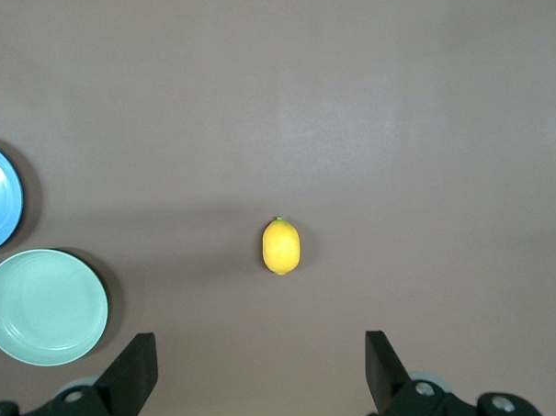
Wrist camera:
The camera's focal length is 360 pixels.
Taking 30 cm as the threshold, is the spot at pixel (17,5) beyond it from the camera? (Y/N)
Y.

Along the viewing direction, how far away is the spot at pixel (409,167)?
About 59.2 cm.

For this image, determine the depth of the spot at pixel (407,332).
About 62.9 cm.

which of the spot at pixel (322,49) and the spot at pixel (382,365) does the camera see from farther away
The spot at pixel (322,49).

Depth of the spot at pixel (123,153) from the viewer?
About 57.9 cm.

